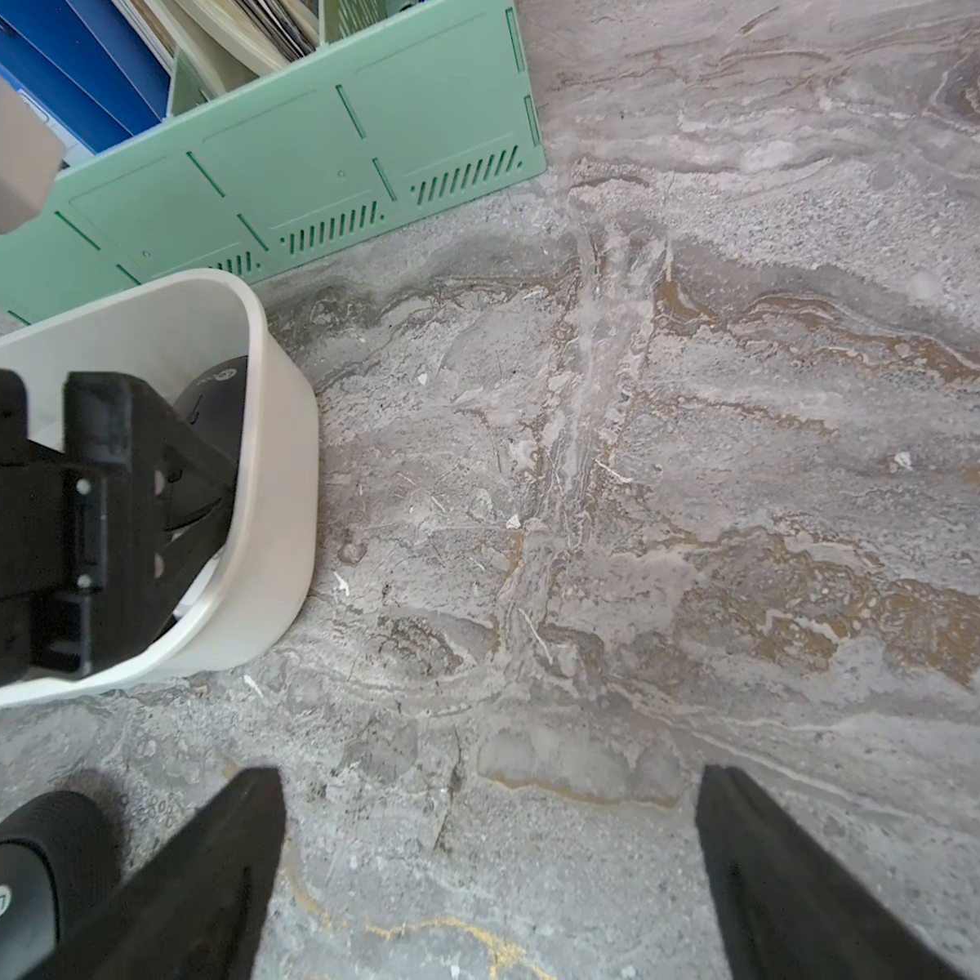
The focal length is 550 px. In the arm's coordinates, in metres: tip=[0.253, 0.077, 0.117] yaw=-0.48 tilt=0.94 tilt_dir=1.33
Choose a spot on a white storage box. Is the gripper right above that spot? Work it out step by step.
White storage box: pixel (169, 328)
Where the gripper would land: (592, 777)
Error right in the image: about -0.185 m
Error up in the image: about 0.180 m
Image right, in the arm's axes = (cos(yaw), sin(yaw)) = (cos(-0.48), sin(-0.48)) = (0.887, -0.462)
Image up, in the arm's axes = (-sin(yaw), cos(yaw)) = (0.462, 0.887)
Move = error right * image right + error up * image up = -0.185 * (0.887, -0.462) + 0.180 * (0.462, 0.887) = (-0.081, 0.245) m
Goal = tip + move = (0.253, 0.077) + (-0.081, 0.245) = (0.172, 0.322) m
Length of the move = sqrt((-0.081)^2 + 0.245^2) = 0.258 m
Lined up (within 0.02 m)? 0.258 >= 0.02, so no
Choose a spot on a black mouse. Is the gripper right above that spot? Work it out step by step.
Black mouse: pixel (33, 879)
Where the gripper would land: (592, 777)
Error right in the image: about -0.206 m
Error up in the image: about -0.035 m
Image right, in the arm's axes = (cos(yaw), sin(yaw)) = (cos(-0.48), sin(-0.48)) = (0.887, -0.462)
Image up, in the arm's axes = (-sin(yaw), cos(yaw)) = (0.462, 0.887)
Move = error right * image right + error up * image up = -0.206 * (0.887, -0.462) + (-0.035) * (0.462, 0.887) = (-0.199, 0.064) m
Goal = tip + move = (0.253, 0.077) + (-0.199, 0.064) = (0.054, 0.141) m
Length of the move = sqrt((-0.199)^2 + 0.064^2) = 0.209 m
Lined up (within 0.02 m)? 0.209 >= 0.02, so no
